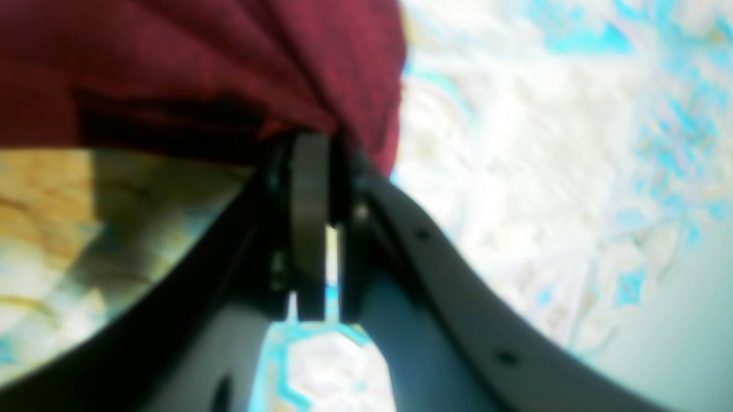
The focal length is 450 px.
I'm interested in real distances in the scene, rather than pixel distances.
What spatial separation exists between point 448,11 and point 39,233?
0.14 metres

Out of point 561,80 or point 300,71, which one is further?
point 561,80

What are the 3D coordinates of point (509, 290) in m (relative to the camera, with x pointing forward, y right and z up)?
(0.218, 0.066, -0.039)

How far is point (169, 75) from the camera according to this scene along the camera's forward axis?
10.2 cm

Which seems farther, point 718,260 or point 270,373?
point 718,260

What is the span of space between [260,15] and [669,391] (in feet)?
1.36

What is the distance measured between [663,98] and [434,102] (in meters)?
0.14

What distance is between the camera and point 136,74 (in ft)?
0.32

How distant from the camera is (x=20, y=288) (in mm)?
109

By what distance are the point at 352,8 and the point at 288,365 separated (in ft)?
0.41

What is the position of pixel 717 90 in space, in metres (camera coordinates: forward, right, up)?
(0.254, 0.186, 0.062)

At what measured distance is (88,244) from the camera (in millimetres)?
114

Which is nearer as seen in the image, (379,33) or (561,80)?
(379,33)

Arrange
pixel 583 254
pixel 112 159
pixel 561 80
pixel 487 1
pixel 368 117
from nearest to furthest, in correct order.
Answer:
pixel 112 159 < pixel 368 117 < pixel 487 1 < pixel 561 80 < pixel 583 254

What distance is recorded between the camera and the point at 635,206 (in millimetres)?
250

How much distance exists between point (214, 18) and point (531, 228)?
6.49 inches

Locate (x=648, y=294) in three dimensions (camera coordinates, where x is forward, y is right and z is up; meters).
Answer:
(0.293, 0.171, -0.054)

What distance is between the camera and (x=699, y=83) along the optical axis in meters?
0.24

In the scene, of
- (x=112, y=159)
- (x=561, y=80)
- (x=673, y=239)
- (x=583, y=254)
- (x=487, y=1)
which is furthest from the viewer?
(x=673, y=239)

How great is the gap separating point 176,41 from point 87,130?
30 millimetres

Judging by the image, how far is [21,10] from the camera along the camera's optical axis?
0.274 ft

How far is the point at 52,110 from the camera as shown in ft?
0.30

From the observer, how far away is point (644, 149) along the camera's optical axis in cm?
23.6
